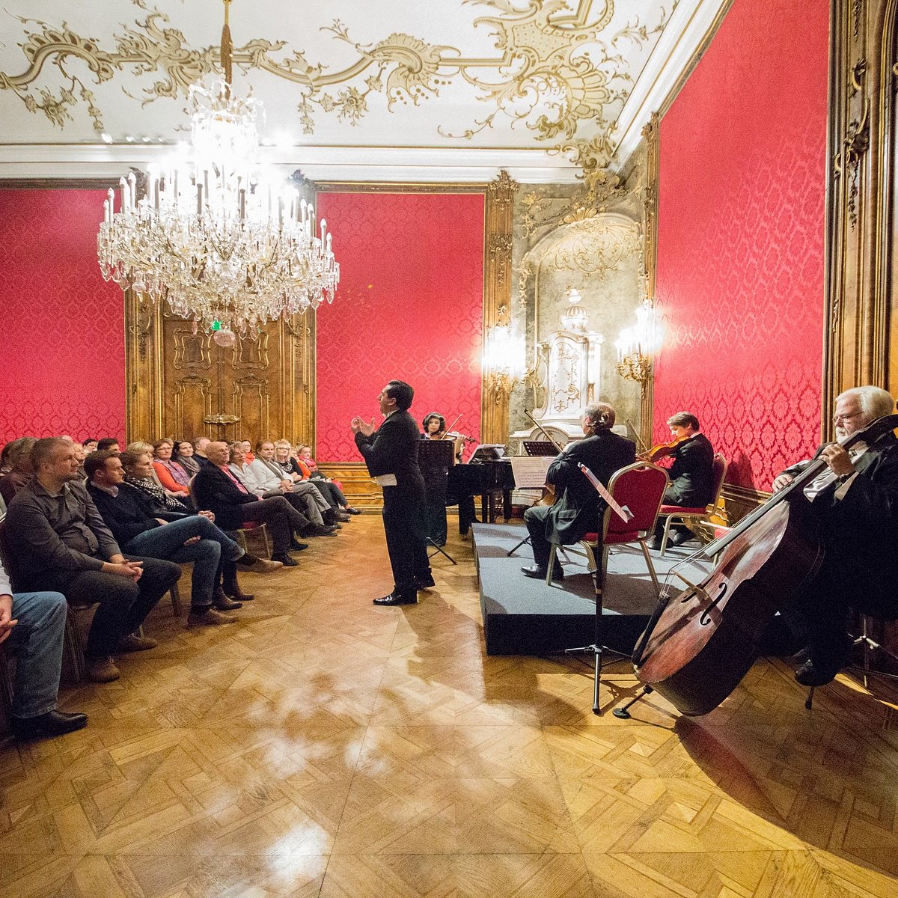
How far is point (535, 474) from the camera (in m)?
3.13
